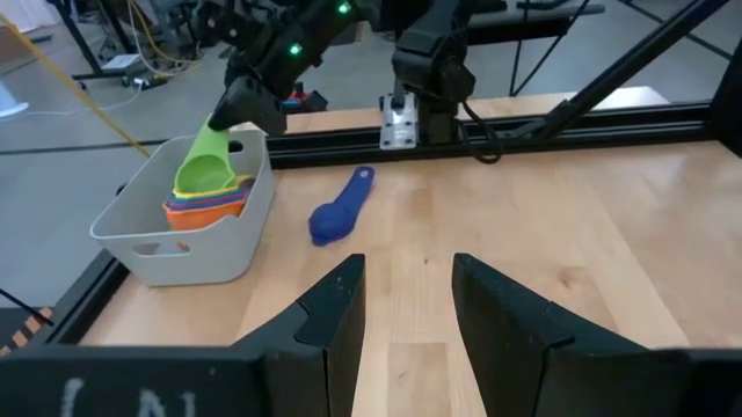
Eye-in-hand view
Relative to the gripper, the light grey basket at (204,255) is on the left.
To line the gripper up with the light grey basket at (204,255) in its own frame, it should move 17.4 centimetres to the left and 10.7 centimetres down.
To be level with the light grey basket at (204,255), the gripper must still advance 22.7 centimetres.
